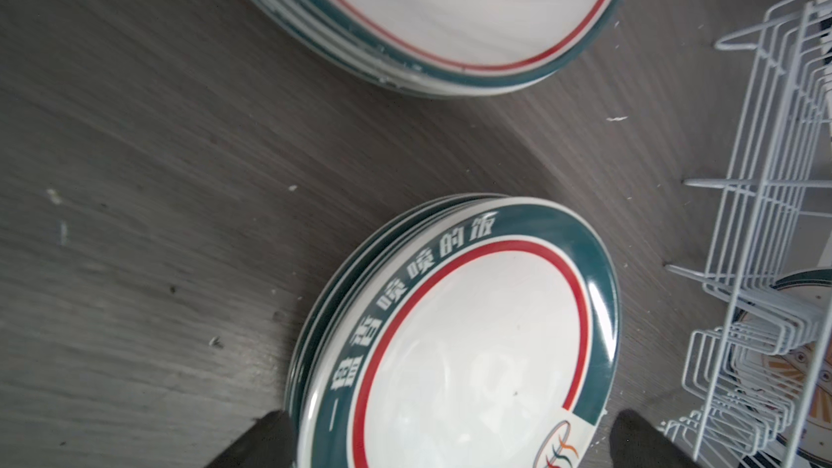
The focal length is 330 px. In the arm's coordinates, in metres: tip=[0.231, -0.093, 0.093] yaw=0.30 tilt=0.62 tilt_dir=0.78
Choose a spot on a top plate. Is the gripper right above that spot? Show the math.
Top plate: pixel (480, 29)
Spot straight below the gripper: (390, 366)
Offset right in the picture ≈ 0.038 m
Offset up in the picture ≈ 0.115 m
Picture right, in the arm's axes = (cos(yaw), sin(yaw)) = (cos(0.30), sin(0.30)) = (0.955, 0.296)
Picture up, in the arm's axes = (-sin(yaw), cos(yaw)) = (-0.296, 0.955)
Move = offset right · picture right + offset up · picture up = 0.038 · (0.955, 0.296) + 0.115 · (-0.296, 0.955) = (0.002, 0.121) m
Target = tip + move = (0.231, -0.093) + (0.002, 0.121) = (0.233, 0.028) m
Length of the move = √(0.002² + 0.121²) = 0.121 m
Lined up (within 0.02 m)? 0.121 ≥ 0.02, so no
